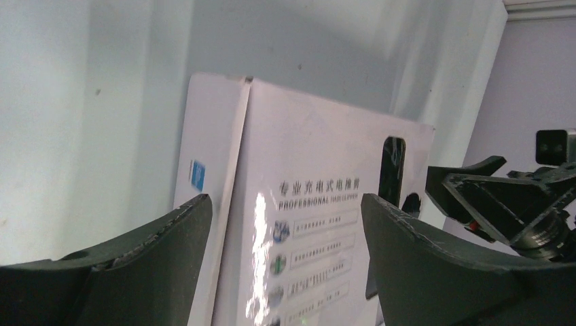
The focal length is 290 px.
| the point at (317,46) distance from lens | 9.9 inches. |
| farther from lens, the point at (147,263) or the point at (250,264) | The point at (250,264). |
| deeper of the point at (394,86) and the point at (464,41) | The point at (464,41). |
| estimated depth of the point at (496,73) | 26.3 inches. |
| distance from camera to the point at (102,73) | 5.9 inches. |
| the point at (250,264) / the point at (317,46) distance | 7.4 inches. |
